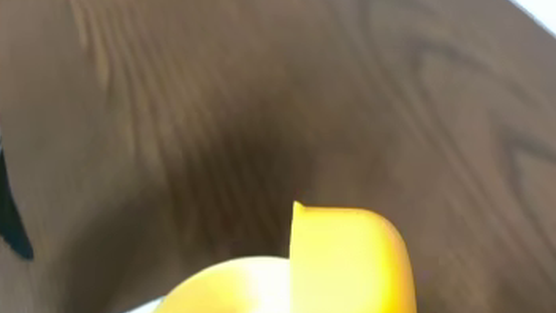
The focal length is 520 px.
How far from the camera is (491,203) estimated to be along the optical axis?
0.347 m

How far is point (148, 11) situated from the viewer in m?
0.490

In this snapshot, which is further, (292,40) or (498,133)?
(292,40)

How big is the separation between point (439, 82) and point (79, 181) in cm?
28.8

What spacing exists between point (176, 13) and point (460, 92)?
0.262m

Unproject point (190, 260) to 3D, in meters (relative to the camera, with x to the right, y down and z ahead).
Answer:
(-0.058, 0.070, 0.341)

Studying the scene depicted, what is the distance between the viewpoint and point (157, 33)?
47.2 centimetres

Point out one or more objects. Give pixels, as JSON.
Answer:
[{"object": "yellow scoop", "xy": [361, 296]}]

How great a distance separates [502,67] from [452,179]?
11.8 cm

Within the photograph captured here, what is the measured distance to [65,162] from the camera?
397 millimetres

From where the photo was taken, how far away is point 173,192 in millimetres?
373

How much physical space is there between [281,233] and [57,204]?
0.167 meters

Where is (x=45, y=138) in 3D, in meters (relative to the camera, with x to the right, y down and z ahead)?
(-0.187, -0.014, 0.412)

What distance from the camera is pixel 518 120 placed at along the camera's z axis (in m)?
0.385

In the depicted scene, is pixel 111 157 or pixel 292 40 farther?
pixel 292 40

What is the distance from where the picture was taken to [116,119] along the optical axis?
0.417 m

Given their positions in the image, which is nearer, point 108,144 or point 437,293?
point 437,293

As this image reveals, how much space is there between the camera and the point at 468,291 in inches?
12.32
